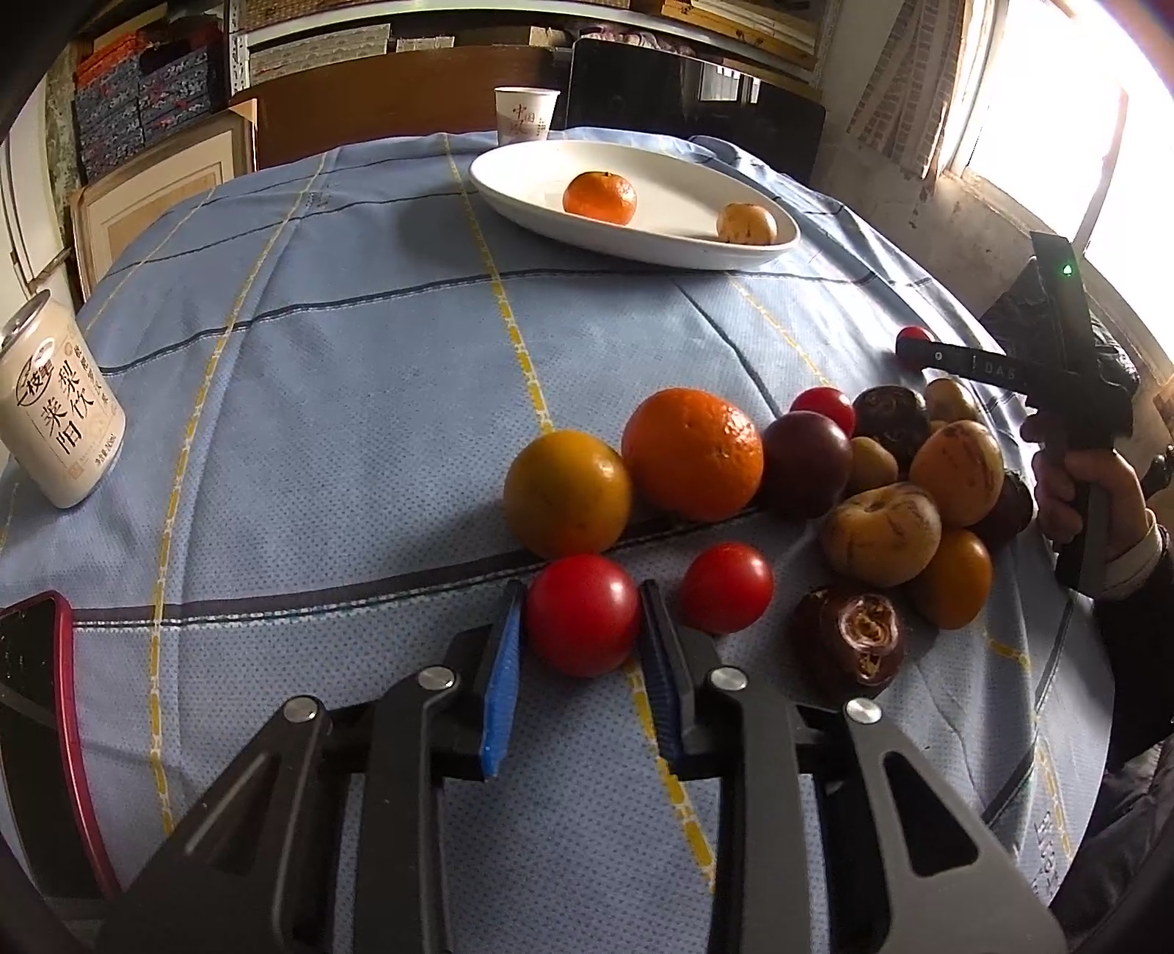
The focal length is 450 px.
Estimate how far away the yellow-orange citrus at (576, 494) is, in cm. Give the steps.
True span ~ 3.6 cm
Endpoints: (502, 494), (632, 494)
Span in the image = 632 - 502 = 130 px
Depth = focal length * true span / span in the image = 450 * 3.6 / 130 = 12.5 cm
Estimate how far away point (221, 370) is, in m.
0.168
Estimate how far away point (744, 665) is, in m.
0.123
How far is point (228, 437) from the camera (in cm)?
14.7
